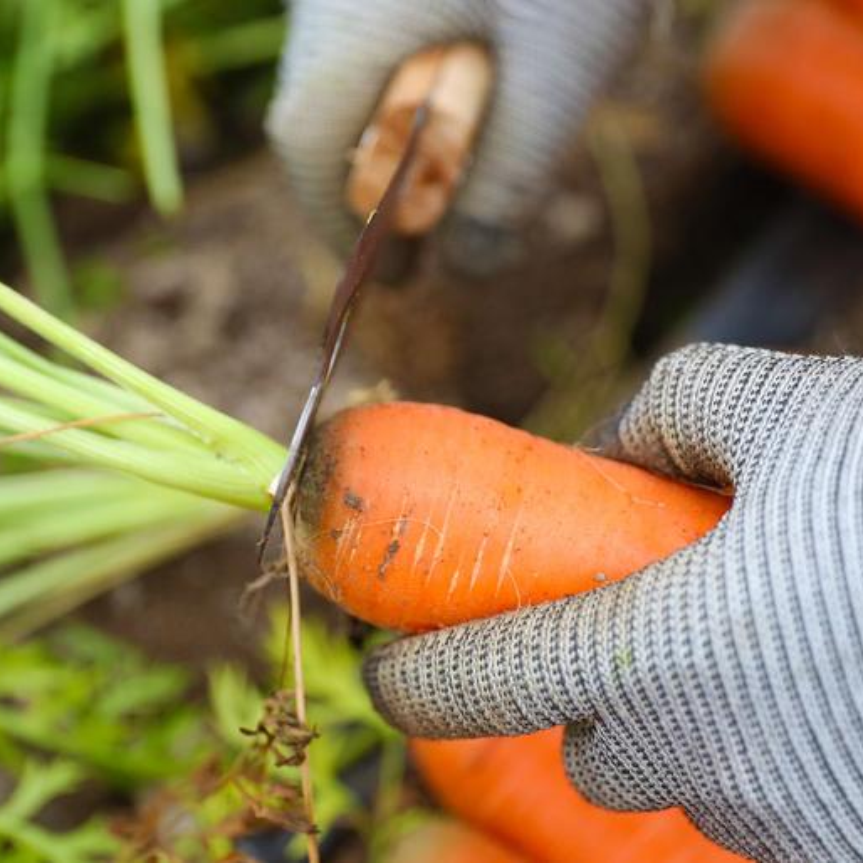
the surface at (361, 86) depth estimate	54 cm
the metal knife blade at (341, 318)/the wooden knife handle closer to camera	the metal knife blade
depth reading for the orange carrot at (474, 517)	47 cm
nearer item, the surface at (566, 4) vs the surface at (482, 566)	the surface at (482, 566)
